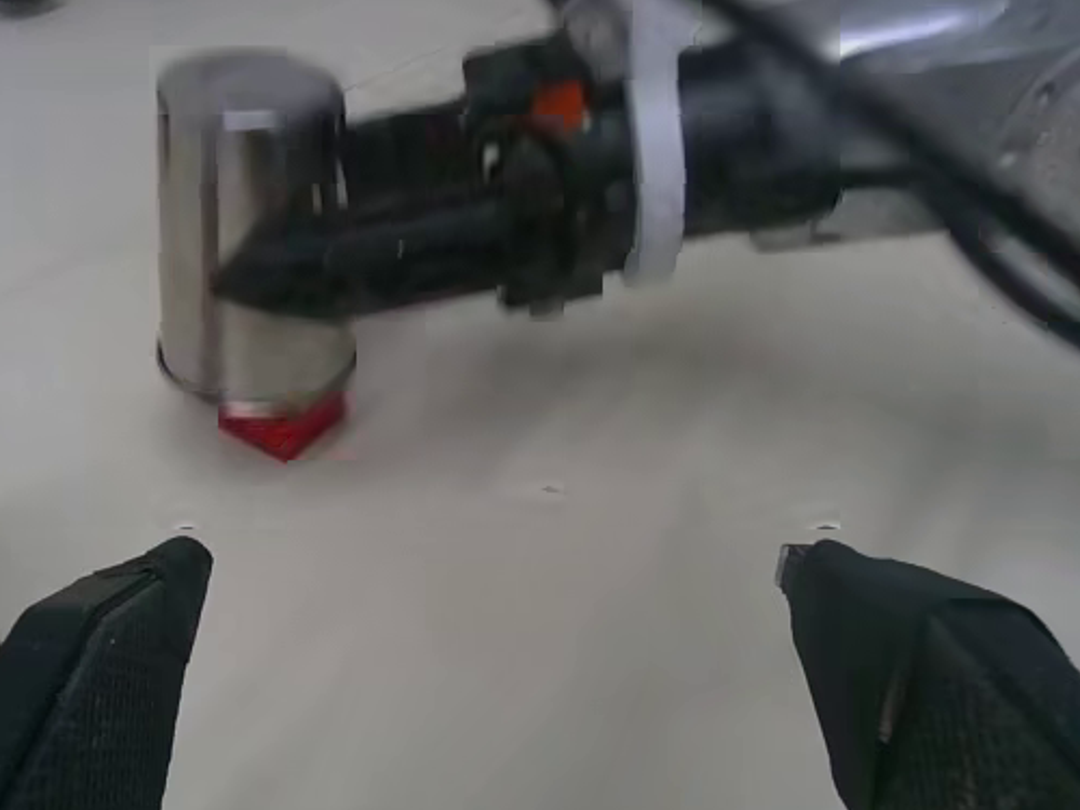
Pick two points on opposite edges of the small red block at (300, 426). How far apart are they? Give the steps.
Actual size: about 3.7 cm
Opposite edges: (233, 436), (342, 421)
Size in pixels = sqrt((342 - 233)^2 + (436 - 421)^2) = 110 px
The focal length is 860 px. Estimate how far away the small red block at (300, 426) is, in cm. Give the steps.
Depth = focal length * actual size / size in pixels = 860 * 3.7 / 110 = 28.9 cm
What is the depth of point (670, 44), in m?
0.20
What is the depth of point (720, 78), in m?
0.20
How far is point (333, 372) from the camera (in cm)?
26.9
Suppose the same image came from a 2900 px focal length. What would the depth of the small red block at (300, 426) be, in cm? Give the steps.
Depth = focal length * actual size / size in pixels = 2900 * 3.7 / 110 = 97.5 cm
